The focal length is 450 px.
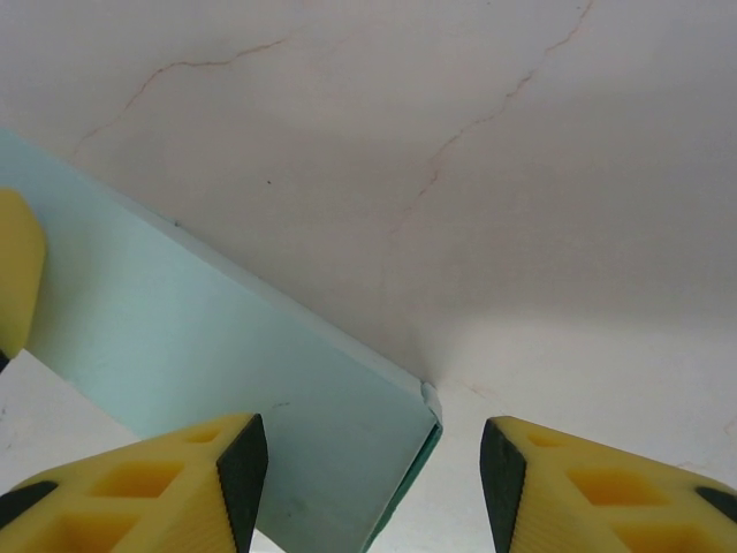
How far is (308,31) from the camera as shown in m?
0.230

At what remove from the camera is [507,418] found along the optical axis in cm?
8.9

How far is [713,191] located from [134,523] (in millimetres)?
234

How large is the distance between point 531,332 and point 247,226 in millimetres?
141

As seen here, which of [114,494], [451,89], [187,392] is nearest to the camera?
[114,494]

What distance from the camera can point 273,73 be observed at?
0.753 ft

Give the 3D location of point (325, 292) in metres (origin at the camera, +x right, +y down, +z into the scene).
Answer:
(-0.019, 0.007, 0.210)

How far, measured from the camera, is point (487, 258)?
0.202m

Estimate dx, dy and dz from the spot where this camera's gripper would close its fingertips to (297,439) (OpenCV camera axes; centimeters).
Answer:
(-1.7, 0.4, 1.1)

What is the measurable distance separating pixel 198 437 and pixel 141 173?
0.634 feet

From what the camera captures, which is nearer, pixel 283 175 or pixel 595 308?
pixel 595 308

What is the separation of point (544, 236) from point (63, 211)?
178 mm

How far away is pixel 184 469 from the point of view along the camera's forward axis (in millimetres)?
69

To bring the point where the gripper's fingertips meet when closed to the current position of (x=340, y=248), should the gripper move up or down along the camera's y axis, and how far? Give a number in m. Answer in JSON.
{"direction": "up", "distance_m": 0.047}

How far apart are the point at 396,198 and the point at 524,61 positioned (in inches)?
3.49

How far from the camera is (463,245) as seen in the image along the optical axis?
0.204 meters

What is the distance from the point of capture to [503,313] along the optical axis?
198 millimetres

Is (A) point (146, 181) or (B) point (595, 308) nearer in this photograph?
(B) point (595, 308)

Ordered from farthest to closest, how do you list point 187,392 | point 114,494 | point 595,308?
point 595,308
point 187,392
point 114,494

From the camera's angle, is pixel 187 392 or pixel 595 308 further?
pixel 595 308

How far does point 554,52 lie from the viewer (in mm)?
210

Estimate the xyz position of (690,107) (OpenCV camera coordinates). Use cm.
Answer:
(14.3, -7.5, 19.8)

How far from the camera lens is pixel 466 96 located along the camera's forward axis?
0.213 metres

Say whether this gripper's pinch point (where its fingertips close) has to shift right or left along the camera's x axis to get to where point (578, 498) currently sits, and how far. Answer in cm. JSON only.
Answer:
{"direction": "right", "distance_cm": 2.9}

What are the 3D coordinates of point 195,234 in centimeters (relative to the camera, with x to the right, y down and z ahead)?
(-8.5, -2.1, 22.3)

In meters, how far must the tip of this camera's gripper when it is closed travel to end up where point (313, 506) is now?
0.025

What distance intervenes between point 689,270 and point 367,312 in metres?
0.138
